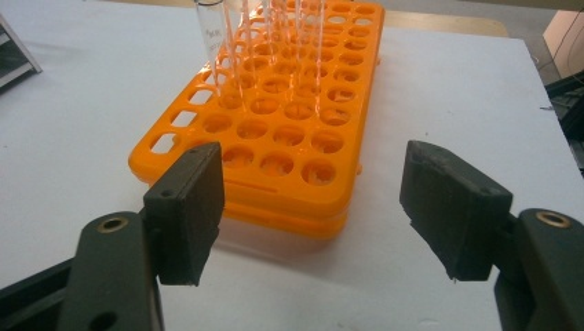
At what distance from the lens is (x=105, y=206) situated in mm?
202

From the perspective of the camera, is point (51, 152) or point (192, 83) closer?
point (192, 83)

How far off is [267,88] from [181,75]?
14.8 cm

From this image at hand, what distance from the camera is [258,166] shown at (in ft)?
0.515

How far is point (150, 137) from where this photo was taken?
175 mm

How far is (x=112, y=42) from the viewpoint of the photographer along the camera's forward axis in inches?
14.22

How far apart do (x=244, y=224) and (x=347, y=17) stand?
0.208 metres

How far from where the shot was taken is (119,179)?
0.217 m

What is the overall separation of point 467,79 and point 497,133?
7.6 cm

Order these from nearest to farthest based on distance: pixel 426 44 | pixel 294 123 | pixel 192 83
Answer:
pixel 294 123 → pixel 192 83 → pixel 426 44

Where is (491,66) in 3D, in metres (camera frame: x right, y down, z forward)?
(0.201, -0.099, 0.299)

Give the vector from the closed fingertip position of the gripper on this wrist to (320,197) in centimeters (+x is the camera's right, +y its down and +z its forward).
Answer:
(0.5, 0.9, 3.1)

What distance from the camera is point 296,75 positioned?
0.687 ft

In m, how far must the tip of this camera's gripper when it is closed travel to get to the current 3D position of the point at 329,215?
0.038

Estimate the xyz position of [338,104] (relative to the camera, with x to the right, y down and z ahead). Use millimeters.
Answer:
(29, -38, 188)

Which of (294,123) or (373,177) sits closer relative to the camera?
(294,123)

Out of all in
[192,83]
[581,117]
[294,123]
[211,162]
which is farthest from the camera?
[581,117]

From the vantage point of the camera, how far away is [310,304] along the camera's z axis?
0.156 metres

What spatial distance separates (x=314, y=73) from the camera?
21.0 cm

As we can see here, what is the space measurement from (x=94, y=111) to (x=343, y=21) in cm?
24.3

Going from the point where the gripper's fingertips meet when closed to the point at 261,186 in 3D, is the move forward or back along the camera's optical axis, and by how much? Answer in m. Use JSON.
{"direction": "forward", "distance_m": 0.037}

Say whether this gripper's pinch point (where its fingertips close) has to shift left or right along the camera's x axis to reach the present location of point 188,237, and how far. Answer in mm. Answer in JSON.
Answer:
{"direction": "left", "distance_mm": 33}

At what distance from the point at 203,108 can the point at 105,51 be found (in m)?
0.243

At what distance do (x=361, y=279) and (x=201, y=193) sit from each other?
0.388 feet

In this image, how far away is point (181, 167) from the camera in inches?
3.31

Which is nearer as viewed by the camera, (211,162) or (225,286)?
(211,162)

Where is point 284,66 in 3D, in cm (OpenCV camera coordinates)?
(-0.5, -7.3, 22.2)
